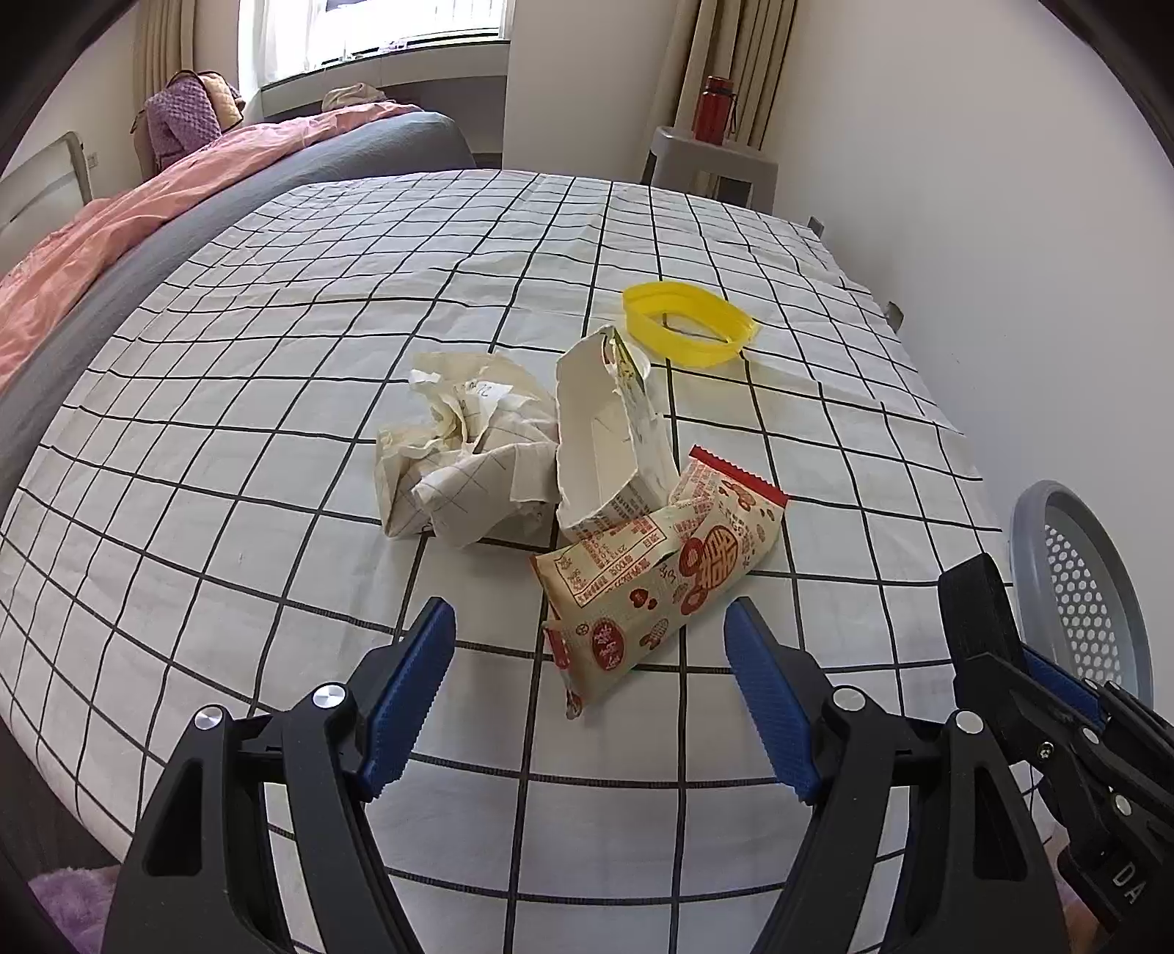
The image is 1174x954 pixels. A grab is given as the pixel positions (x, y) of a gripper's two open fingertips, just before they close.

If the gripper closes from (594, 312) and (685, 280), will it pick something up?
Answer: No

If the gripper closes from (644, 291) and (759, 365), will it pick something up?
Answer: Yes

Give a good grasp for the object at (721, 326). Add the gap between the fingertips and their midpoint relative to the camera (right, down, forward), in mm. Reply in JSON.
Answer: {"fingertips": [[610, 308], [758, 355]], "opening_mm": 90, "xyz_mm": [55, -99, 243]}

